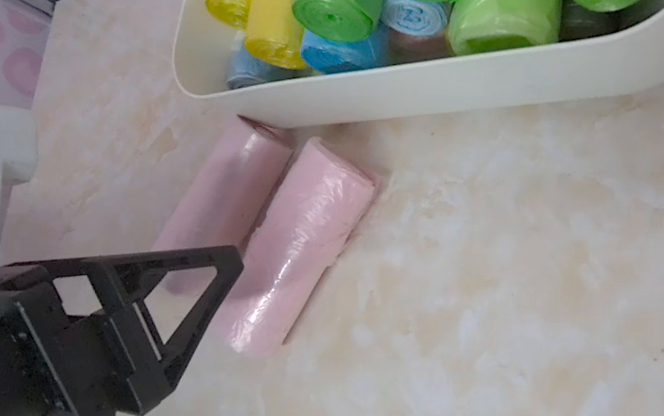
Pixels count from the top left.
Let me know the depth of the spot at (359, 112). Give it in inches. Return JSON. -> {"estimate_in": 14.8}
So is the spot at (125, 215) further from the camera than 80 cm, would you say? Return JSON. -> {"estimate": false}
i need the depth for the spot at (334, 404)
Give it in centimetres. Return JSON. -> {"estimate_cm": 36.7}
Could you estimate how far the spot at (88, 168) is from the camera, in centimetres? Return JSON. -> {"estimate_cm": 63.7}
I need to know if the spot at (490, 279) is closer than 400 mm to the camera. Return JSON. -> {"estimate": true}
